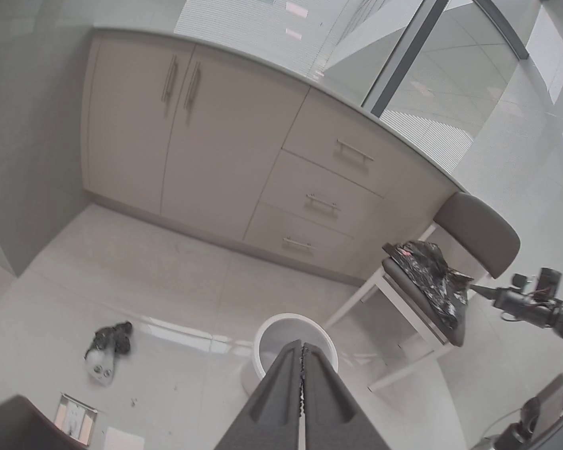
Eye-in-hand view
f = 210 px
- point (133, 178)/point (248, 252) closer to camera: point (133, 178)
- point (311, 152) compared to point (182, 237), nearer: point (311, 152)
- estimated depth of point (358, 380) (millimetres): 671
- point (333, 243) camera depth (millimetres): 909
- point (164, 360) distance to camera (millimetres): 505
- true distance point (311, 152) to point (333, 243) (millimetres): 425
